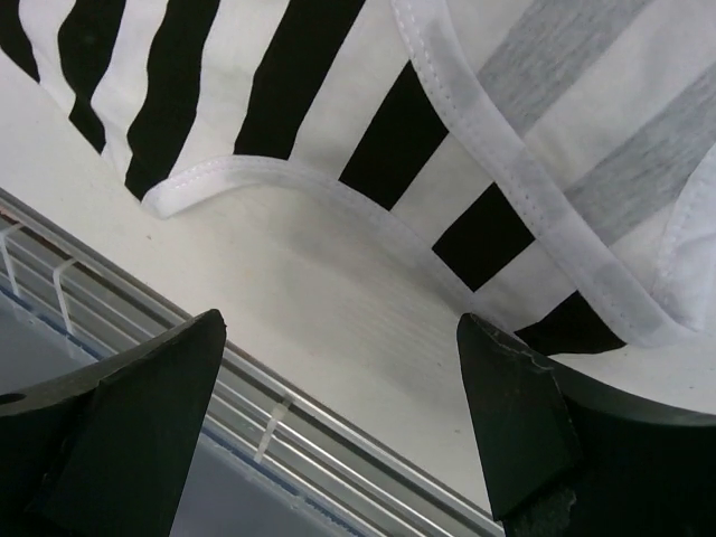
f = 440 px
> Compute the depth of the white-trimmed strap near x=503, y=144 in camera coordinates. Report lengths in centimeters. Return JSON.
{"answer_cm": 12.0}
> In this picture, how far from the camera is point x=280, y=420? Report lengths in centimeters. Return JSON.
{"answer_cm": 26.0}
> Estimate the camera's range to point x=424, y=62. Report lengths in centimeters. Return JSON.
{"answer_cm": 11.8}
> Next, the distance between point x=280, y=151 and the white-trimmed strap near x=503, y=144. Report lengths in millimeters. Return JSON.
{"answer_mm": 76}
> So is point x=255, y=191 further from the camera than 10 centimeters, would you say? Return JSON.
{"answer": true}
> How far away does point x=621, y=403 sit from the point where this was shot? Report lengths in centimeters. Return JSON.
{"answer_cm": 7.4}
